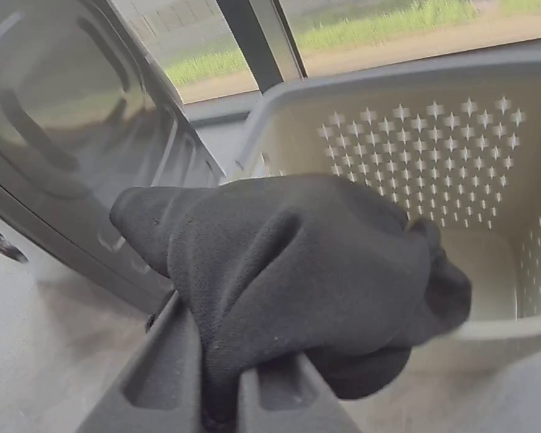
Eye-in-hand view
How far into the scene is the point at <383, 171>, counting from the camera?
472 millimeters.

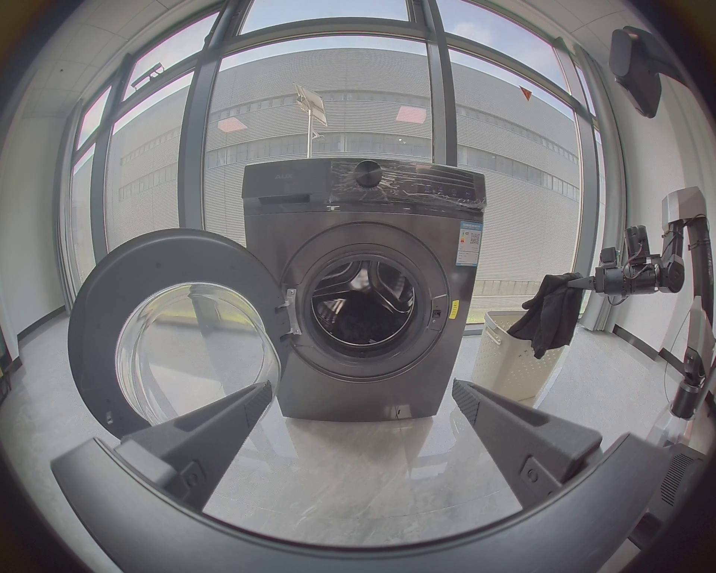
How far into the scene is the point at <420, 210>, counting from the camera?
412 millimeters.

